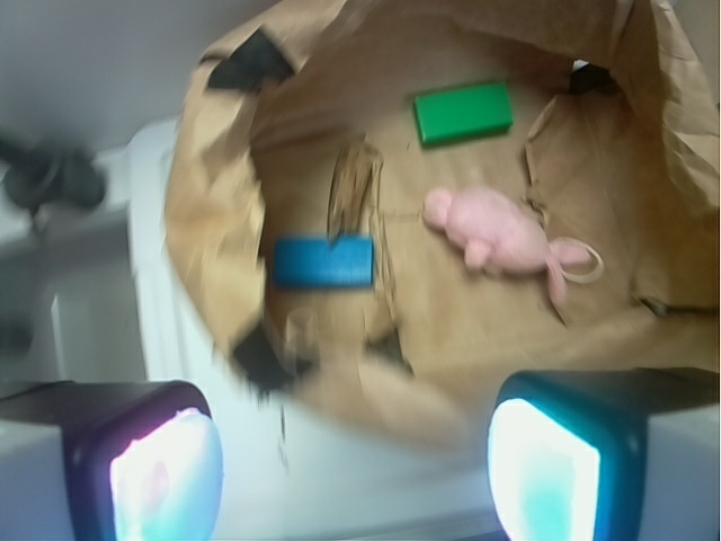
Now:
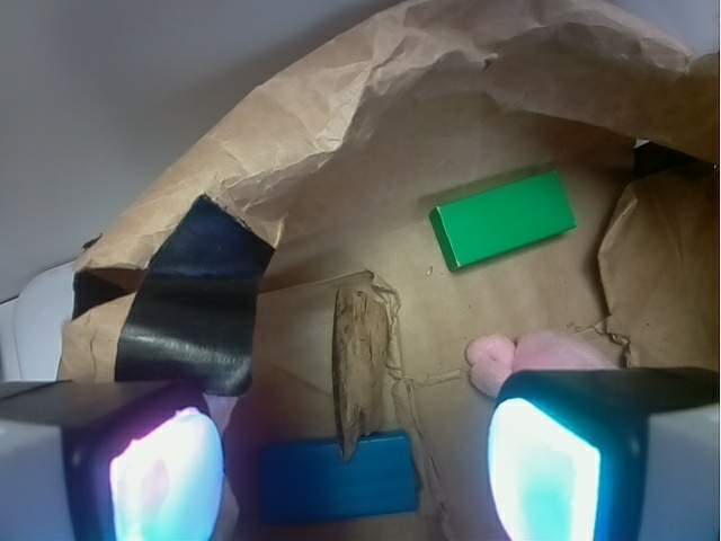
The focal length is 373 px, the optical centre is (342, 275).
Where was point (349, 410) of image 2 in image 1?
[335, 210]
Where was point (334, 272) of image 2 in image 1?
[341, 137]
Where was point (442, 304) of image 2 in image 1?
[412, 168]
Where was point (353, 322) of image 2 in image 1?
[347, 160]
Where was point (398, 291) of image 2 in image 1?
[383, 156]
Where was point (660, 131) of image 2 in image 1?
[565, 44]
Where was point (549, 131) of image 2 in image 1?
[503, 54]
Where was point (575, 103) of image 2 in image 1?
[508, 26]
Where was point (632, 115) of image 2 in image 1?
[545, 35]
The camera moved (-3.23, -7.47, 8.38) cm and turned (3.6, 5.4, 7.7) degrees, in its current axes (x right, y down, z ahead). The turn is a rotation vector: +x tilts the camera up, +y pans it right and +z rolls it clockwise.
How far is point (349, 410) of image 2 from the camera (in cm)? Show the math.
In image 1: (335, 210)
Lens distortion: small
With the camera's turn undone = (335, 210) rotated by (-3.6, -5.4, -7.7) degrees = (293, 237)
Disparity in y = 237 - 410 = -173 px
Pixels from centre = 237 - 275 = -38 px
Depth = (focal length * move down - pixels from centre * move ahead) / disparity = (373 * (-7.47) - (-38) * 8.38) / (-173) = (-2786.31 - (-318.44)) / (-173) = -2467.87 / (-173) = 14.3 cm
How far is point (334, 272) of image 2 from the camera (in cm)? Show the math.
In image 1: (341, 137)
Lens distortion: small
With the camera's turn undone = (341, 137) rotated by (-3.6, -5.4, -7.7) degrees = (289, 166)
Disparity in y = 166 - 272 = -106 px
Pixels from centre = 166 - 275 = -109 px
Depth = (focal length * move down - pixels from centre * move ahead) / disparity = (373 * (-7.47) - (-109) * 8.38) / (-106) = (-2786.31 - (-913.42)) / (-106) = -1872.89 / (-106) = 17.7 cm
